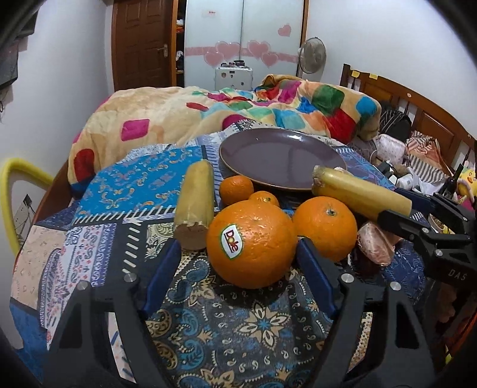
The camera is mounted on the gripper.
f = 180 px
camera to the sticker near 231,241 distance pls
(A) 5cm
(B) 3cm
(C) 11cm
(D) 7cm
C
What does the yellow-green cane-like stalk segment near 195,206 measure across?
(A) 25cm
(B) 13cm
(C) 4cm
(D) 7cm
C
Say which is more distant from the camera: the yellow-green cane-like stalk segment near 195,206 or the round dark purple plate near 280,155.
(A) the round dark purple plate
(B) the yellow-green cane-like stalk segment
A
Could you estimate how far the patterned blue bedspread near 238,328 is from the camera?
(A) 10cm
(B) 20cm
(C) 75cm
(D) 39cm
A
